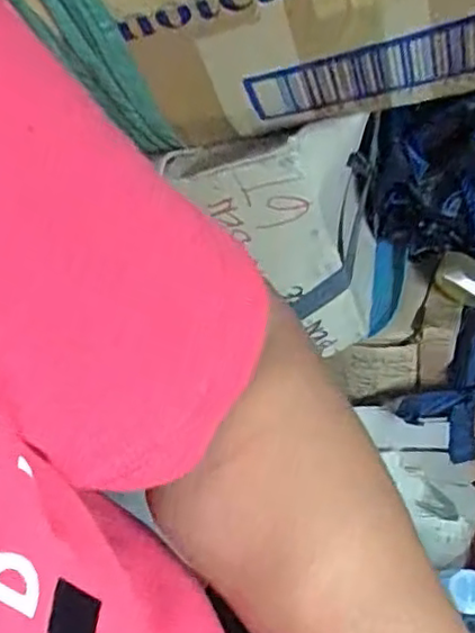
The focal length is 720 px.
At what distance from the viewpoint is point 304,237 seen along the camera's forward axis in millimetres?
471

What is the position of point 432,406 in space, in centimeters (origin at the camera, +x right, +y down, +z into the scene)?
(15.0, 7.0, 53.9)

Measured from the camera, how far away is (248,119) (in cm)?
47.5

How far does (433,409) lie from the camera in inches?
21.34

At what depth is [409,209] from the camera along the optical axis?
550 mm

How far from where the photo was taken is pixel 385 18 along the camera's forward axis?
1.340ft

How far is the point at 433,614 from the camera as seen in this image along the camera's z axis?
0.718 feet

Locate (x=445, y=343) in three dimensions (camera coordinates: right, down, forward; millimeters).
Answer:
(152, 21, 520)

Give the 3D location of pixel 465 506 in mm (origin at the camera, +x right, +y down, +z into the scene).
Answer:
(198, 164, 590)

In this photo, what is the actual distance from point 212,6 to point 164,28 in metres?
0.028

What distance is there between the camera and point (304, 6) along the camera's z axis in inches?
15.96

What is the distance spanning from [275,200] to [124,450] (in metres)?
0.256

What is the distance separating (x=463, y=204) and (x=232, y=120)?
0.175 metres

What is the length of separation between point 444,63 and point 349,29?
0.060m

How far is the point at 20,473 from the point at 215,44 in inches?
12.63

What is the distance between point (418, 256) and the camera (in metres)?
0.581

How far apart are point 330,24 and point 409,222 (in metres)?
0.186

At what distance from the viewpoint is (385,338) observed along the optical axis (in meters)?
0.535
